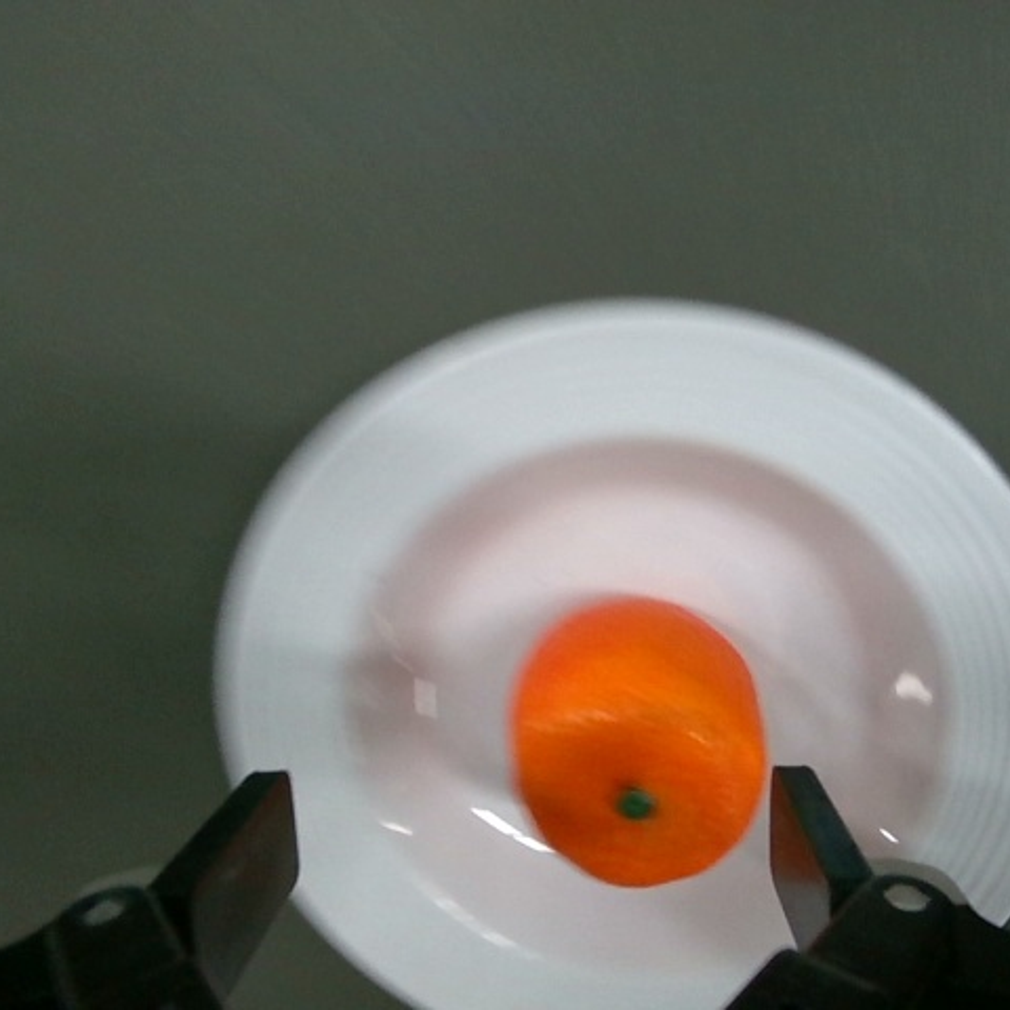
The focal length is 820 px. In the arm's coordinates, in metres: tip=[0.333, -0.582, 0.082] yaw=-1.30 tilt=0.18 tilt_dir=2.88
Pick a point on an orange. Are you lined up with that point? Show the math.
Orange: pixel (638, 737)
Where the gripper would land: (548, 770)
Gap right in the image ≈ 0.020 m
Gap up in the image ≈ 0.009 m
Image right, in the arm's axes = (cos(yaw), sin(yaw)) = (cos(-1.30), sin(-1.30)) = (0.267, -0.964)
Image up, in the arm's axes = (-sin(yaw), cos(yaw)) = (0.964, 0.267)
Move = gap right × image right + gap up × image up = 0.020 × (0.267, -0.964) + 0.009 × (0.964, 0.267) = (0.014, -0.017) m
New position = tip + move = (0.333, -0.582) + (0.014, -0.017) = (0.347, -0.599) m
Length of the move = √(0.014² + (-0.017)²) = 0.022 m
Lined up (within 0.02 m)? 0.022 ≥ 0.02, so no
